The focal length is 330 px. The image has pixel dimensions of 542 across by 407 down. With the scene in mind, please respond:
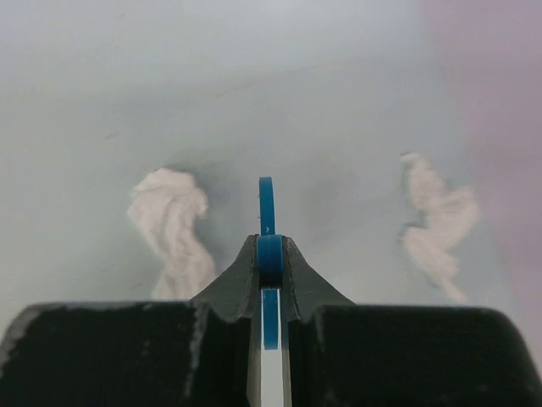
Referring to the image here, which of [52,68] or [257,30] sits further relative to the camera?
[257,30]

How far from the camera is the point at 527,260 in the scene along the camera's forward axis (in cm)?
45.4

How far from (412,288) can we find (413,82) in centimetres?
28.0

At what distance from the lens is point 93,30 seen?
0.29 meters

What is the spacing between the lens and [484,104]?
0.45m

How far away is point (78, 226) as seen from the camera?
0.27 meters

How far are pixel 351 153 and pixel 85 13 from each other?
0.983ft

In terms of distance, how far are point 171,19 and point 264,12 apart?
10.8cm

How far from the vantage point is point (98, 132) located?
0.28 m

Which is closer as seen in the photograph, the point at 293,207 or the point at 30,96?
the point at 30,96

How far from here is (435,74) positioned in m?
0.48

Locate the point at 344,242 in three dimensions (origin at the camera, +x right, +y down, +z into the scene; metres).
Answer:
(0.077, 0.041, 0.370)

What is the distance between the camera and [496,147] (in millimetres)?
449

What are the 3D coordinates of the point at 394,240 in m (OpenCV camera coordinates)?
(0.145, 0.042, 0.402)

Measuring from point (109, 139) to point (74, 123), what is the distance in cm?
2.9

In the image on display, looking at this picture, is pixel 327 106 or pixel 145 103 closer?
pixel 145 103

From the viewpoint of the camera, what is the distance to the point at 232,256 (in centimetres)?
31.4
